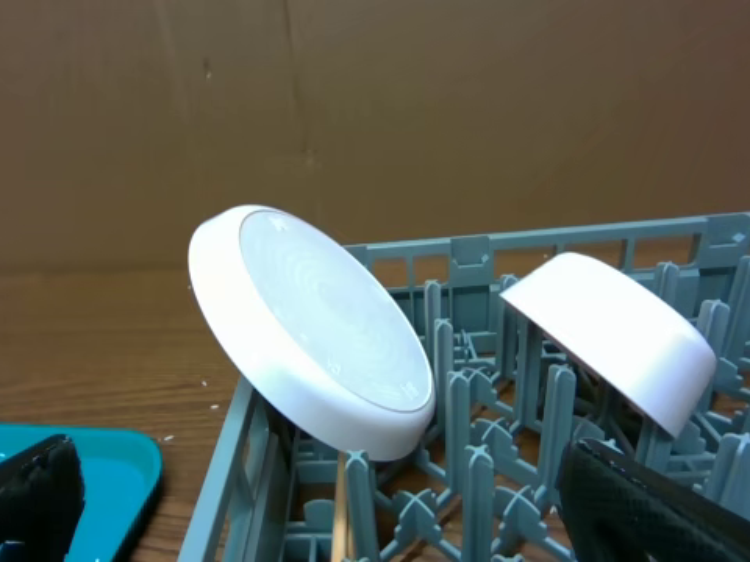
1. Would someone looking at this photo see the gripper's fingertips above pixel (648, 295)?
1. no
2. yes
1. no
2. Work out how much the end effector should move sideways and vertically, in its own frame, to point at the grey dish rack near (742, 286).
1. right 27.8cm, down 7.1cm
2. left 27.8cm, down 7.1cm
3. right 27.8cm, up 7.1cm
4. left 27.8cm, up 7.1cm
1. right 27.8cm, down 7.1cm
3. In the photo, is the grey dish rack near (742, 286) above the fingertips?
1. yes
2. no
1. yes
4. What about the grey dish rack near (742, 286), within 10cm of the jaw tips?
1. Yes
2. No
2. No
